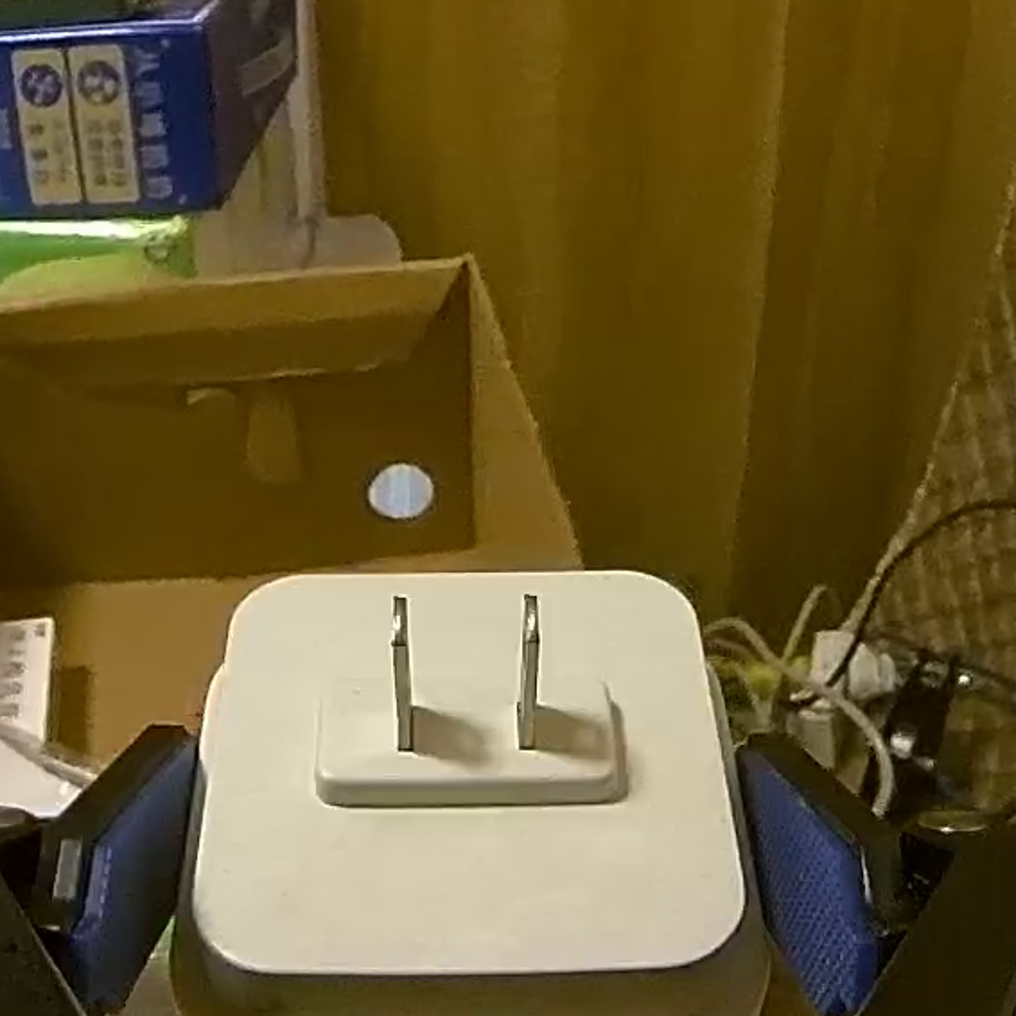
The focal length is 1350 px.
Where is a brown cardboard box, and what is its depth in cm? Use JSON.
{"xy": [126, 462], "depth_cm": 49.5}
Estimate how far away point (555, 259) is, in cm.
87.6
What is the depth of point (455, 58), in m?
0.798
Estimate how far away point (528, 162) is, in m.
0.839
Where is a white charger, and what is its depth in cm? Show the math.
Position in the image: (465, 891)
Edge pixels: (191, 849), (744, 849)
Size in pixels = 744 - 191 = 553 px
Physical size: about 4.7 cm
Distance from the camera = focal length * physical size / size in pixels = 1350 * 4.7 / 553 = 11.5 cm
